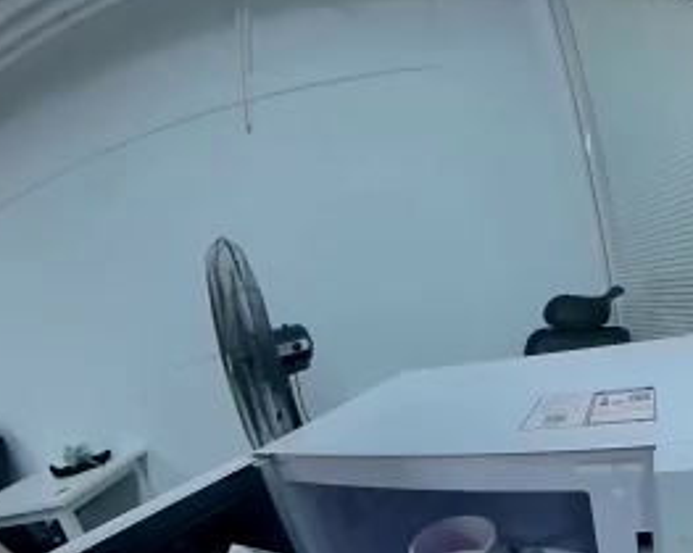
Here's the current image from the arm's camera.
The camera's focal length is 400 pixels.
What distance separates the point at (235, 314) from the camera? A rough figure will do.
Approximately 149cm.
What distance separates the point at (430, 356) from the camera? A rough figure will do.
Approximately 172cm.
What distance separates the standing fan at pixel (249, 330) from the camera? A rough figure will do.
Approximately 144cm.
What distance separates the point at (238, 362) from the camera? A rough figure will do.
Approximately 146cm.
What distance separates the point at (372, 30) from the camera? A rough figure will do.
Approximately 191cm.
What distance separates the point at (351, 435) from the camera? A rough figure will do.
Approximately 34cm.
